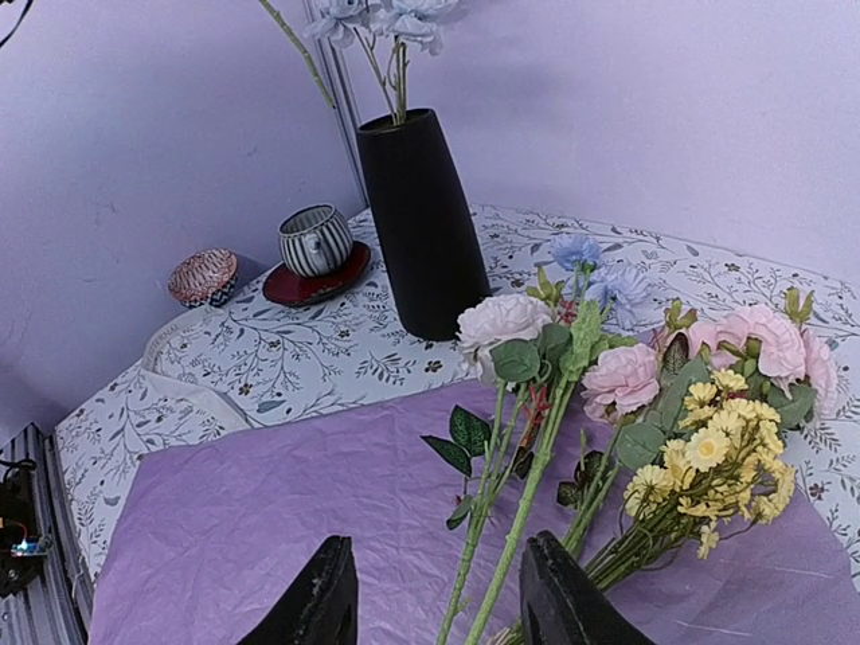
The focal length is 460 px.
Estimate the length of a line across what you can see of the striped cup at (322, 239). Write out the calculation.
Physical span ~ 9.5 cm
Edge pixels: (282, 251), (350, 231)
Span in pixels = sqrt((350 - 282)**2 + (251 - 231)**2) = 71 px
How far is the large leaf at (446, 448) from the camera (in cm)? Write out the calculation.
Physical span ~ 3.5 cm
Edge pixels: (429, 435), (471, 467)
Span in pixels = sqrt((471 - 429)**2 + (467 - 435)**2) = 53 px
Distance from the camera = focal length * physical span / span in pixels = 460 * 3.5 / 53 = 30.4 cm
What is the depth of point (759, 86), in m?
0.341
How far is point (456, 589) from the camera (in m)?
0.228
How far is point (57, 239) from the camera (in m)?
0.487
